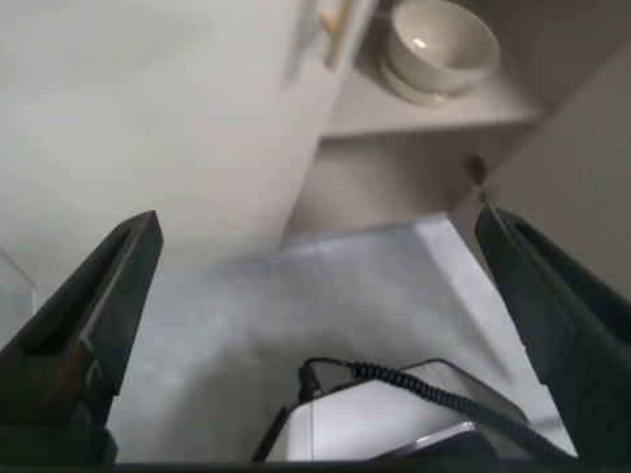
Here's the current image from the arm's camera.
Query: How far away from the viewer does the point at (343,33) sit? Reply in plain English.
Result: About 34.8 cm.
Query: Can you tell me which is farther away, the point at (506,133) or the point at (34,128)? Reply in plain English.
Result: That's the point at (506,133).
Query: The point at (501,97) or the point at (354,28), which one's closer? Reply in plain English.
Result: Looks like the point at (354,28).
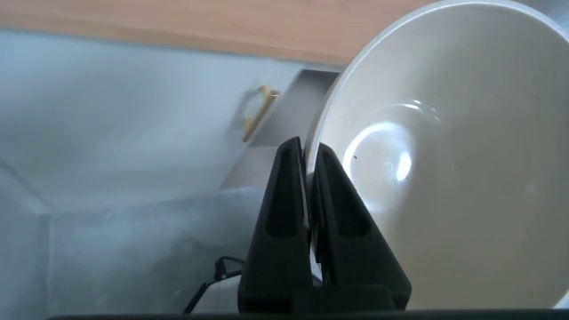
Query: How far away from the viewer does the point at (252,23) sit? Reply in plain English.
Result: About 31.3 cm.
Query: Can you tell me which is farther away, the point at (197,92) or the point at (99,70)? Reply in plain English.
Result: That's the point at (197,92).
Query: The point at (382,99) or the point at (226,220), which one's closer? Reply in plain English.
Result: Looks like the point at (382,99).
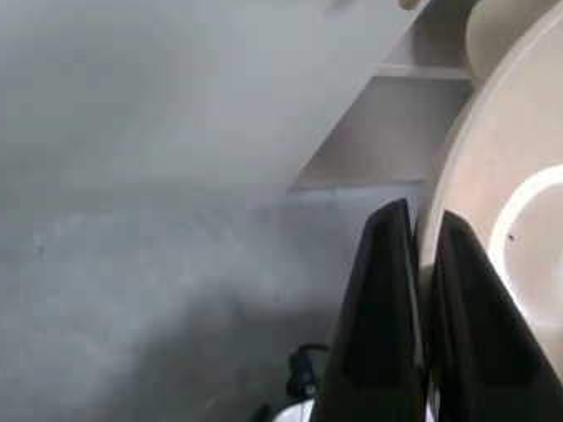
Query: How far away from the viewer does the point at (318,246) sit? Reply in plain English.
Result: About 85.4 cm.
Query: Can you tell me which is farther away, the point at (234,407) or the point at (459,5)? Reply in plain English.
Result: That's the point at (234,407).
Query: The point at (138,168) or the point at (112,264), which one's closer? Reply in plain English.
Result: Looks like the point at (138,168).
